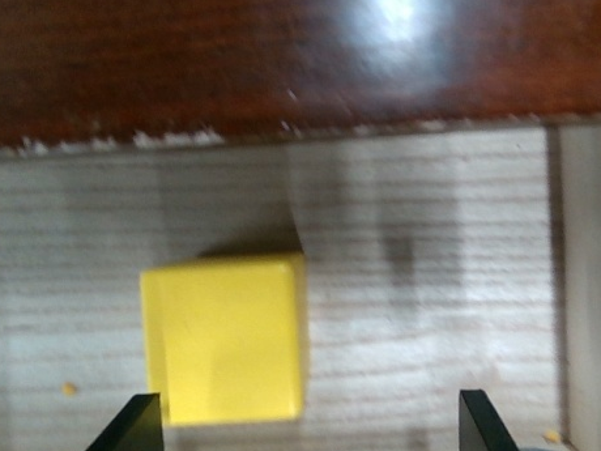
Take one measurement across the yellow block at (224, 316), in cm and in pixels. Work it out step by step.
Physical span ≈ 5.2 cm
Edges: (221, 256), (231, 422)
Span in the image = √((231 − 221)² + (422 − 256)²) = 166 px
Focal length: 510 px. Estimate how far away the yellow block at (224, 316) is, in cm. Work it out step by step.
Depth = focal length × physical span ÷ span in the image = 510 × 5.2 ÷ 166 = 16.0 cm
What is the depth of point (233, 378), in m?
0.16
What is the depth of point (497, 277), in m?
0.21
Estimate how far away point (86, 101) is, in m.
0.12
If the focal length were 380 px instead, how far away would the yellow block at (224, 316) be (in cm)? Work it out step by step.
Depth = focal length × physical span ÷ span in the image = 380 × 5.2 ÷ 166 = 11.9 cm
